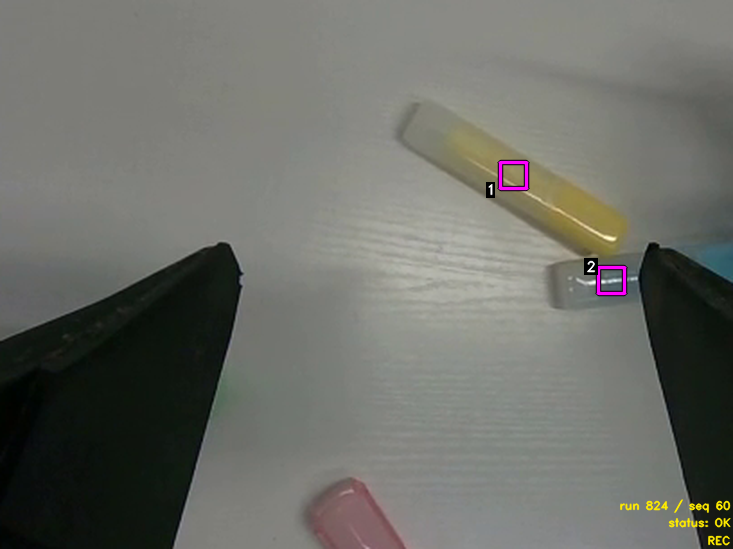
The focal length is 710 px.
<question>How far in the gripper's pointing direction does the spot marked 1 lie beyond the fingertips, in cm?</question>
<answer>Measured along the approach axis, the fingertips are short of the spot marked 1 by 13.3cm.</answer>
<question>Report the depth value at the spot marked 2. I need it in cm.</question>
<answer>The depth at the spot marked 2 is 34.7cm.</answer>
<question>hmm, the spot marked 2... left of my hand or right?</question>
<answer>The lateral correction needed for the spot marked 2 is to the right.</answer>
